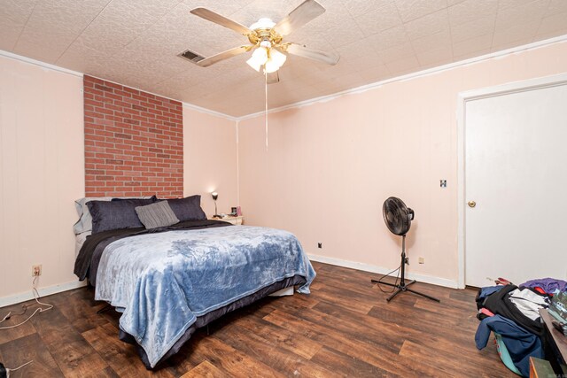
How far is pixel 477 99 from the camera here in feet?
9.06

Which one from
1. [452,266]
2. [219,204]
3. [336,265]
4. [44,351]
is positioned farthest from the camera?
[219,204]

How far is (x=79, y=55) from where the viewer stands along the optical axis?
256 centimetres

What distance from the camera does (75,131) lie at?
2.96 m

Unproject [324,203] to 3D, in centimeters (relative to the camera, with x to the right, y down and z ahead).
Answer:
(63, 22, 387)

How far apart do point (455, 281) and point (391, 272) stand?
68cm

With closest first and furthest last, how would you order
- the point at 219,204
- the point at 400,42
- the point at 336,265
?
1. the point at 400,42
2. the point at 336,265
3. the point at 219,204

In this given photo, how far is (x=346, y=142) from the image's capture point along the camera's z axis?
3635 millimetres

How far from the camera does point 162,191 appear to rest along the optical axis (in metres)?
3.76

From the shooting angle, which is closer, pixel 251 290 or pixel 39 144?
pixel 251 290

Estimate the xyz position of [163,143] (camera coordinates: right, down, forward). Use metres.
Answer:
(-1.79, -0.67, 3.79)

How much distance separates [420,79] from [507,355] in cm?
278

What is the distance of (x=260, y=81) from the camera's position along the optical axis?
3.25 metres

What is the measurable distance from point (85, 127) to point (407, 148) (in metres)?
3.90

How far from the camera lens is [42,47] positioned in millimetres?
2420

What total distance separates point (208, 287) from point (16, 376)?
118cm

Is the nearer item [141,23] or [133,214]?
[141,23]

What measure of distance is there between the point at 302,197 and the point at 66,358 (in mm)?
3143

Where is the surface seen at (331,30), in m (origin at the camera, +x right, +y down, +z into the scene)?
(0.41, -1.36, 2.19)

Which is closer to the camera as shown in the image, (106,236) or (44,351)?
(44,351)

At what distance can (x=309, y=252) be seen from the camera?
4.05 meters

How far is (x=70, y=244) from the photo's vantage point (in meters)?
2.91

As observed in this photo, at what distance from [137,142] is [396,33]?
334 centimetres
